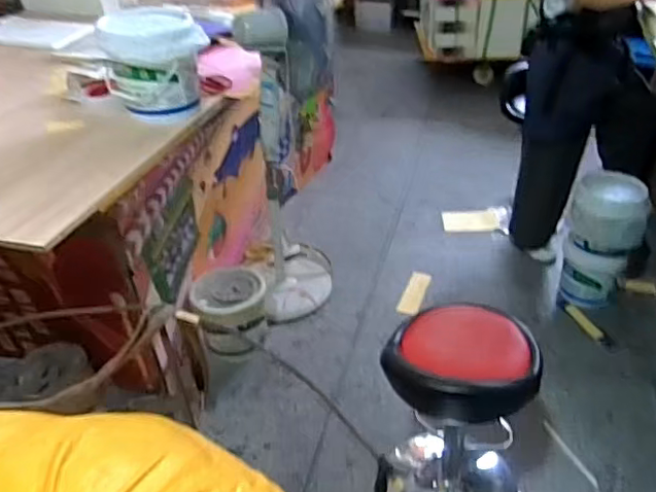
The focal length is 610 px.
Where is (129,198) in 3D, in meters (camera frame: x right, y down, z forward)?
(-0.483, -0.114, 1.619)

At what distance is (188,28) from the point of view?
1724mm

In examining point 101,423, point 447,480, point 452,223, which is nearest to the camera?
point 101,423

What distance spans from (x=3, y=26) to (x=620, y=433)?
8.262 feet

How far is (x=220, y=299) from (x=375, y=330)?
0.530 m

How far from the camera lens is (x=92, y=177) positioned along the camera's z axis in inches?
61.21

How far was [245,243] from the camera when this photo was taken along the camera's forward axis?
2.473 meters

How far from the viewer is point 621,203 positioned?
1.889 m

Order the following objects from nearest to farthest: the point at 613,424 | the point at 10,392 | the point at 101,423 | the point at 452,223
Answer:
1. the point at 101,423
2. the point at 613,424
3. the point at 10,392
4. the point at 452,223

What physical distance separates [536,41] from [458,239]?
2.860ft

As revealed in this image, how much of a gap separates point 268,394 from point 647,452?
1167mm

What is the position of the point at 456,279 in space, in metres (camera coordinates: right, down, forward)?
(0.519, 0.136, 2.385)

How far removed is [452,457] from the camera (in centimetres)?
155.4

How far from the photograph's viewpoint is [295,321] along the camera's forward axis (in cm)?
216.9

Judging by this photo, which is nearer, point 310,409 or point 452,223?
point 310,409

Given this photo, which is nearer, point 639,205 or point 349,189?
point 639,205

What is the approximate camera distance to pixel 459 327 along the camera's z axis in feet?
4.799

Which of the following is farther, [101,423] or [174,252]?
[174,252]

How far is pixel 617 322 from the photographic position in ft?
6.709

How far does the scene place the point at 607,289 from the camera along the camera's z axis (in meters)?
2.100

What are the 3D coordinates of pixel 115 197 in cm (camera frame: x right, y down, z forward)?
(-49.6, -11.2, 156.0)

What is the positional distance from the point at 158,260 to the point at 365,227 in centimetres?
106.0

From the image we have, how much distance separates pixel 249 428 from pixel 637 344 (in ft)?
4.318
